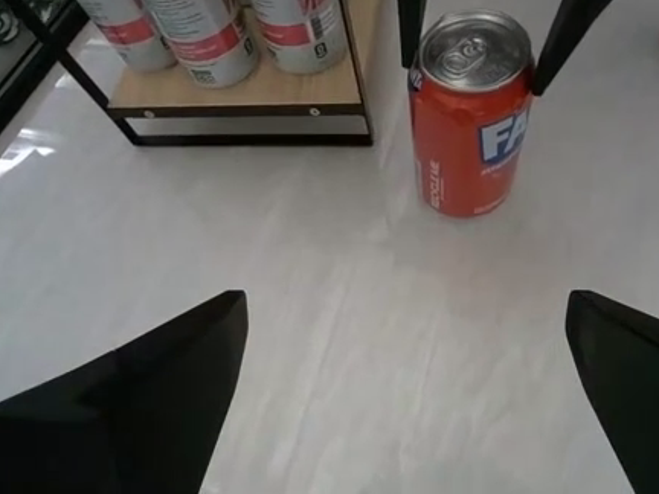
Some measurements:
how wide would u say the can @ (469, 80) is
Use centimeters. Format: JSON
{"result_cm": 5.7}

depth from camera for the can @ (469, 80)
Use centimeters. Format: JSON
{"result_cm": 22.7}

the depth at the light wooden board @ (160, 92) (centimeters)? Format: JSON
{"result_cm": 36.3}

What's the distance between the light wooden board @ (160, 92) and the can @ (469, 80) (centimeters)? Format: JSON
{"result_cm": 24.1}

